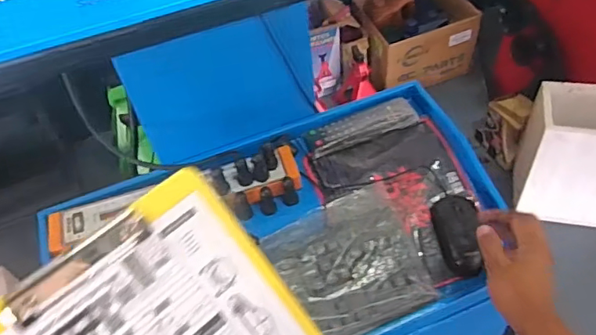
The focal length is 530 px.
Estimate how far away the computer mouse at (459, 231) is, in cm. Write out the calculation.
Edges: (453, 194), (460, 278)
Physical size: about 11.5 cm
Size in the image = sqrt((460 - 453)^2 + (278 - 194)^2) = 84 px
Distance from the camera = focal length * physical size / size in the image = 530 * 11.5 / 84 = 72.6 cm
